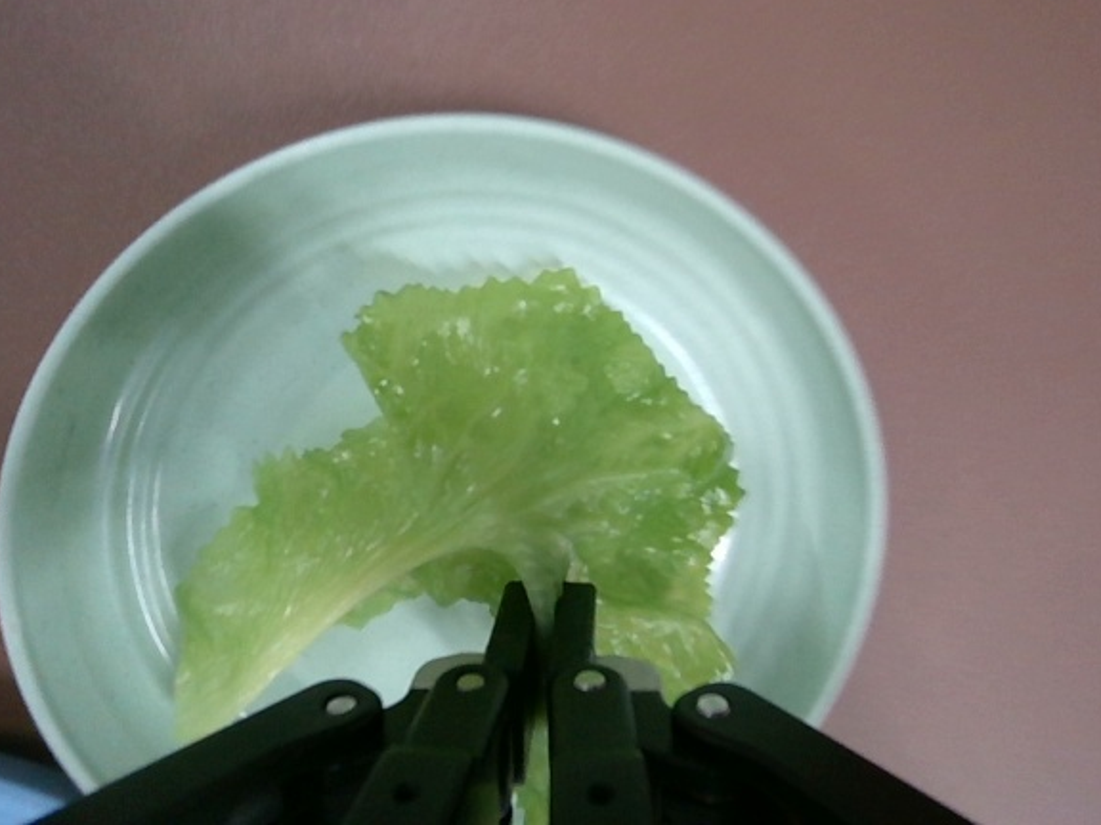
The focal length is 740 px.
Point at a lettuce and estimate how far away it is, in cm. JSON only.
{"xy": [536, 453], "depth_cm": 16.6}
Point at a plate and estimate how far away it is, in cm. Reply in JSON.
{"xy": [199, 361], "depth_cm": 16.3}
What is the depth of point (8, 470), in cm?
14.5
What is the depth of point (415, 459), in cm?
16.3
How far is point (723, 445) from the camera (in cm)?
18.3
